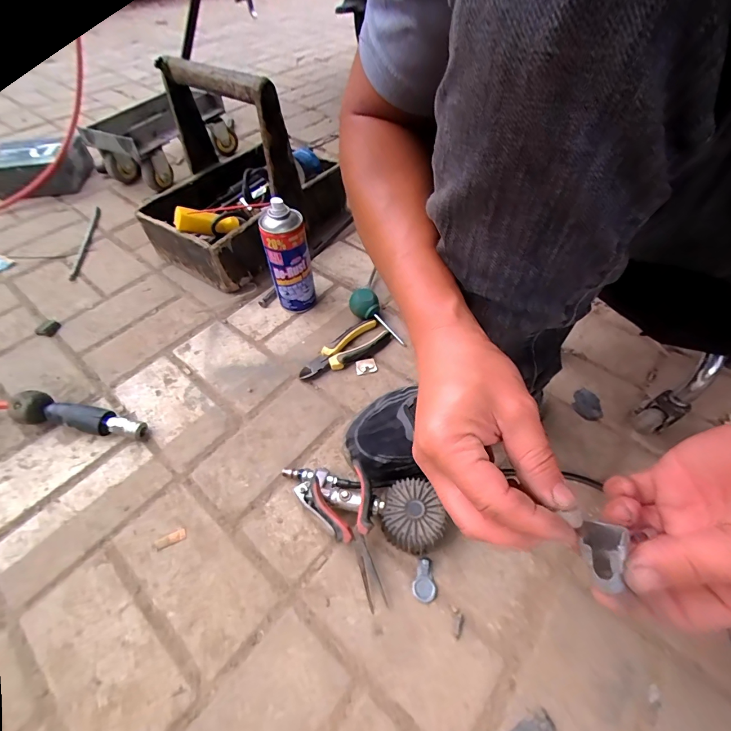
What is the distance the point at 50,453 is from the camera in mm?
489

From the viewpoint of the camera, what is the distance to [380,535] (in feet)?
1.386

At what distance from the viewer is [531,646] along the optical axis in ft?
1.181

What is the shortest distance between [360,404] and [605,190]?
1.307ft

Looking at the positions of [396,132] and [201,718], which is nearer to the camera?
[396,132]

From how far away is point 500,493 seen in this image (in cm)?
18.7

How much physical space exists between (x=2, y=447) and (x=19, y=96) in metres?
1.382

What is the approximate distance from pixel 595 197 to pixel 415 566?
37.2 centimetres

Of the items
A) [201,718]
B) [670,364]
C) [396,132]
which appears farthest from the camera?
[670,364]

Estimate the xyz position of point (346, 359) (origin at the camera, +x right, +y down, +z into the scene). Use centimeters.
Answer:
(-2.8, -0.9, 56.5)

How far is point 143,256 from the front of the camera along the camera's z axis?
735 mm

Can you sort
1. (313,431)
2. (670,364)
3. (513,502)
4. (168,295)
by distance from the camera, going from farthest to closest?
(168,295) → (670,364) → (313,431) → (513,502)

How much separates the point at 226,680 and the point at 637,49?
1.656ft

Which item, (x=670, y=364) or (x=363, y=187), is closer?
(x=363, y=187)

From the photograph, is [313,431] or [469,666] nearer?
[469,666]

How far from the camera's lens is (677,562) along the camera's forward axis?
177 mm

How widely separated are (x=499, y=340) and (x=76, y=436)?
53.7 cm

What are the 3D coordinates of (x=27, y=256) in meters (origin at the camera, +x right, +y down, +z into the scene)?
(-0.647, -0.209, 0.728)

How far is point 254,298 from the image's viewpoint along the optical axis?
668mm

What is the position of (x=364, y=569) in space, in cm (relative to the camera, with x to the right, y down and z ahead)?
(-0.1, 20.7, 38.7)

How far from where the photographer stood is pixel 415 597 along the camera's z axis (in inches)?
15.10

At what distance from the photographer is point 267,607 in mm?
384

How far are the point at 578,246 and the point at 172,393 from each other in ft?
1.729
